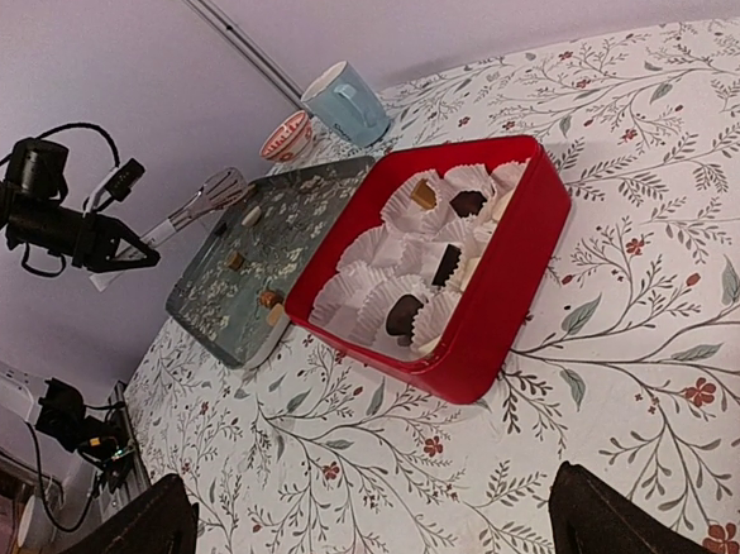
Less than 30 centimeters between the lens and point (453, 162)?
no
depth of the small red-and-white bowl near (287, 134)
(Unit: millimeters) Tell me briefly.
The small red-and-white bowl near (287, 134) sits 742 millimeters from the camera.
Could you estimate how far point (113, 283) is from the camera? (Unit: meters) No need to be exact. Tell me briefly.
Relative to the camera, point (113, 283) sits at a depth of 0.74 meters.
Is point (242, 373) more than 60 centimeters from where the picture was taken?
no
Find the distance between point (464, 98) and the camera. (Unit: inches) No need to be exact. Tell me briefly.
From the viewpoint of this photo, point (464, 98) is 20 inches away.
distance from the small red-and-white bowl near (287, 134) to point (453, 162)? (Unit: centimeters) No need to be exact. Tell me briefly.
The distance separating the small red-and-white bowl near (287, 134) and point (453, 162) is roughly 47 centimeters.
